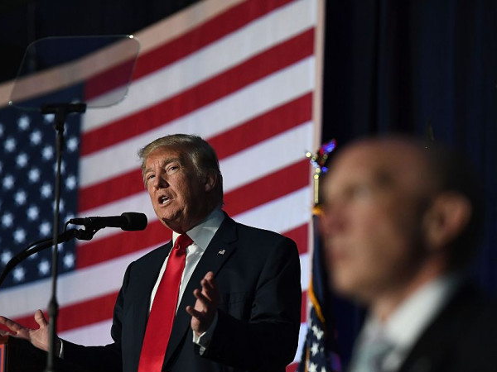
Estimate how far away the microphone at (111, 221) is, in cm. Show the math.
Edge pixels: (67, 222), (147, 221)
Actual span parallel to the image plane ~ 24.0 cm
Span in pixels = sqrt((147 - 67)**2 + (222 - 221)**2) = 80 px
Focal length ~ 2020 px
Distance = focal length * actual span / span in pixels = 2020 * 24.0 / 80 = 606.0 cm
